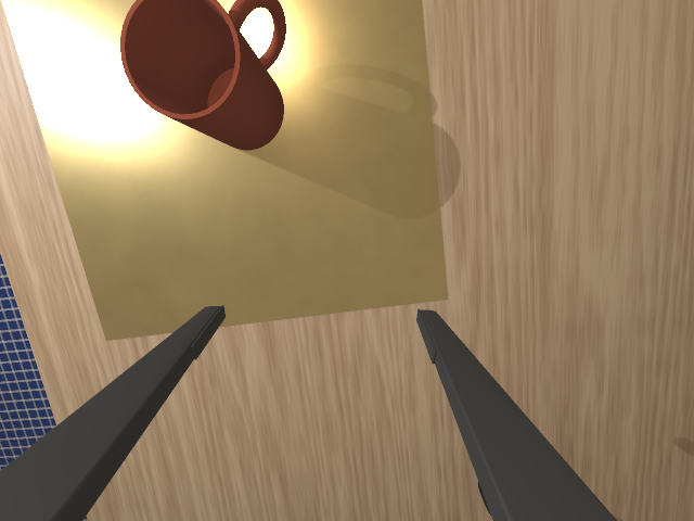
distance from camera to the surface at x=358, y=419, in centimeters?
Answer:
34.1
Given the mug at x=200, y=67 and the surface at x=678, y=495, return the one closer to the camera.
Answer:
mug at x=200, y=67
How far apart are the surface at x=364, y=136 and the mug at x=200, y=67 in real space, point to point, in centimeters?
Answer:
15.5
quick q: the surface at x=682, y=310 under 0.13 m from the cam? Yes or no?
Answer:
No.
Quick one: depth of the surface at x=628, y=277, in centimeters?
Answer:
29.6
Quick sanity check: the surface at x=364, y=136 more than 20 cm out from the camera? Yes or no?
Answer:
Yes.
